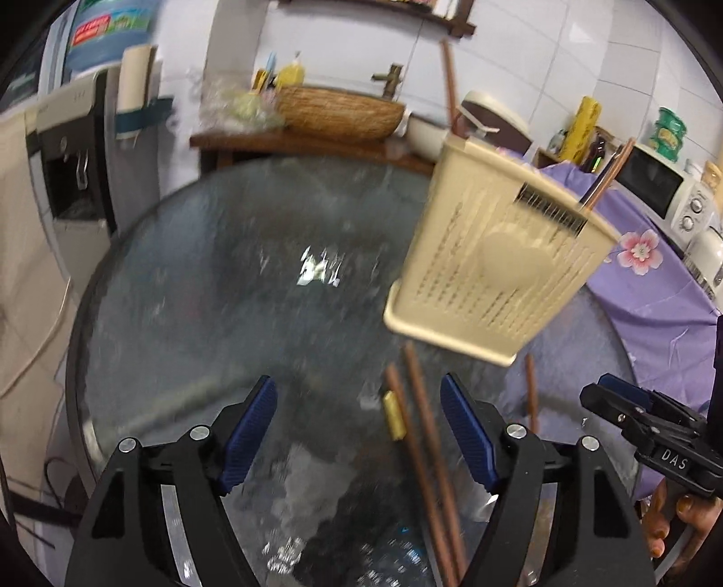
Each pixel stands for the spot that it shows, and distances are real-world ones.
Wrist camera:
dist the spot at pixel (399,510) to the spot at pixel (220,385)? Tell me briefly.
approx 14.1 centimetres
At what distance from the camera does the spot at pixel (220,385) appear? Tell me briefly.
Roughly 16.5 centimetres from the viewpoint.
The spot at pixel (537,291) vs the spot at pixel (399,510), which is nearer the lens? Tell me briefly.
The spot at pixel (399,510) is in front.
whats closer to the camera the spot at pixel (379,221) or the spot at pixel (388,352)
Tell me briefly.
The spot at pixel (388,352).
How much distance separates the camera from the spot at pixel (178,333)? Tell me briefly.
It's 18.1 centimetres away.
